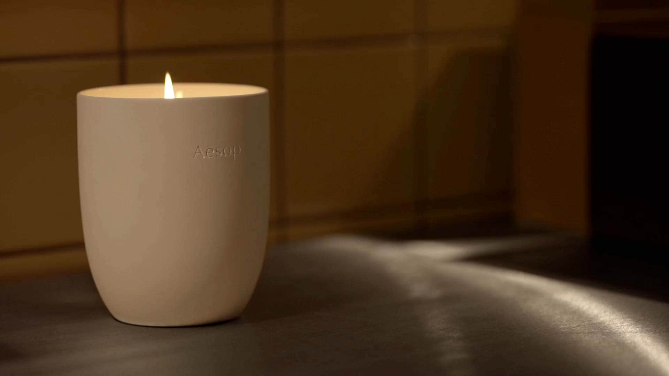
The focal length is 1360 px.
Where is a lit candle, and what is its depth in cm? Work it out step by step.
Pixel: (173, 198)
Edge pixels: (167, 74), (177, 325)
Apparent size = √((177 − 167)² + (325 − 74)²) = 251 px
True size ≈ 11.0 cm
Distance = focal length × true size ÷ apparent size = 1360 × 11.0 ÷ 251 = 59.6 cm
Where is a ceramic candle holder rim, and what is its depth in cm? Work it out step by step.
Pixel: (178, 86)
Edge pixels: (77, 93), (267, 90)
Apparent size = √((267 − 77)² + (93 − 90)²) = 190 px
True size ≈ 8.9 cm
Distance = focal length × true size ÷ apparent size = 1360 × 8.9 ÷ 190 = 63.7 cm
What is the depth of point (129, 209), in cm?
58.9
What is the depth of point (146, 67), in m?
0.723
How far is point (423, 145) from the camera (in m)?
0.821
